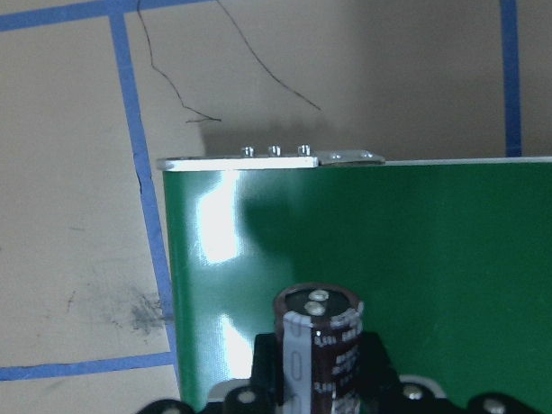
1. What's the range from the camera to the spot at pixel (13, 256)?
A. 12 in
B. 8 in
A
2. What's the range from the camera to the spot at pixel (170, 113)?
A. 33 in
B. 19 in
C. 11 in
D. 6 in
C
3. What's the range from the camera to the spot at pixel (143, 352)?
A. 28 in
B. 12 in
C. 18 in
B
4. What's the range from the camera to the spot at pixel (342, 346)?
A. 5 in
B. 3 in
A
5. What's the range from the camera to the spot at pixel (67, 169)?
A. 5 in
B. 11 in
B
6. What's the range from the camera to the spot at pixel (82, 56)?
A. 11 in
B. 6 in
A
7. Can you tell how far the spot at pixel (156, 235) is from the camera?
A. 6 in
B. 11 in
C. 1 in
D. 3 in
B
